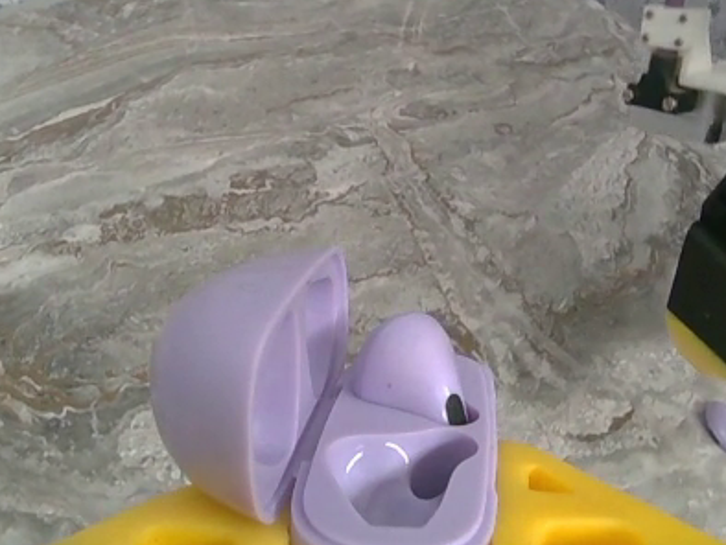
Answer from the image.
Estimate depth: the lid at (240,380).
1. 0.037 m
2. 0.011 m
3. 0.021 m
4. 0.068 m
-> 4
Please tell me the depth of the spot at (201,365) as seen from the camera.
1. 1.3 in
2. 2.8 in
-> 2
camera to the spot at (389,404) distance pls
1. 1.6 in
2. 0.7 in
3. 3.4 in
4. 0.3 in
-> 3
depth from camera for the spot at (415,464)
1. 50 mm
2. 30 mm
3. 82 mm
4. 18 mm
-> 3
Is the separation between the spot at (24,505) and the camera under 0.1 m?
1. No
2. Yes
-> 1
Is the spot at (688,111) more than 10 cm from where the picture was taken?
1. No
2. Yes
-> 2
